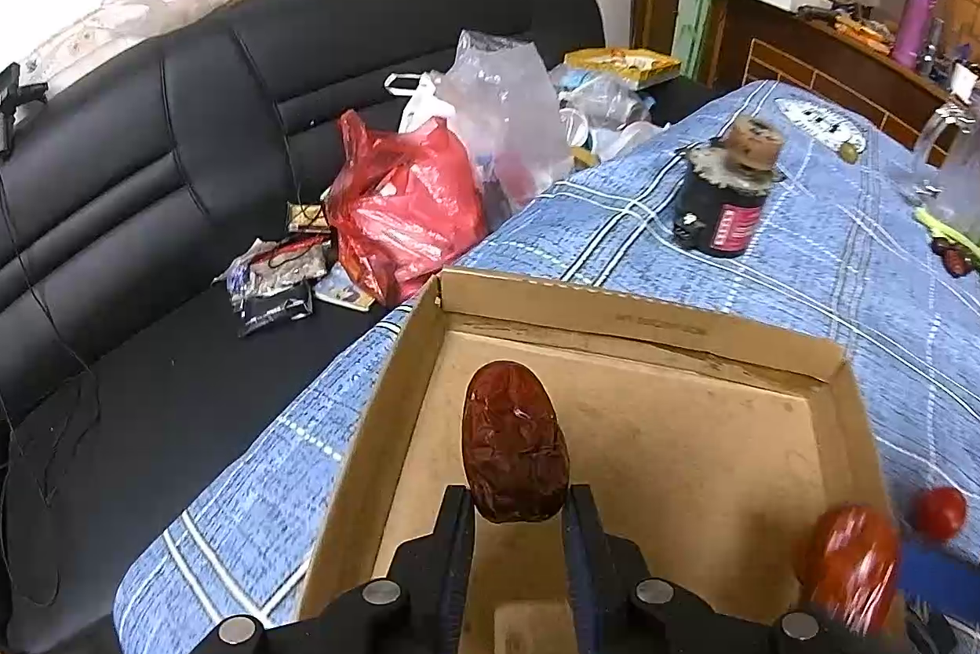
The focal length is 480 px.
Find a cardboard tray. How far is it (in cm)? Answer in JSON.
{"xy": [642, 327], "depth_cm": 21.0}
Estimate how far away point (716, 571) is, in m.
0.168
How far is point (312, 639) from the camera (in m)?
0.063
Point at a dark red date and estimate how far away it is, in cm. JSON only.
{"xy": [511, 441], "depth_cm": 11.1}
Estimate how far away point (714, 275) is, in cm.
27.9
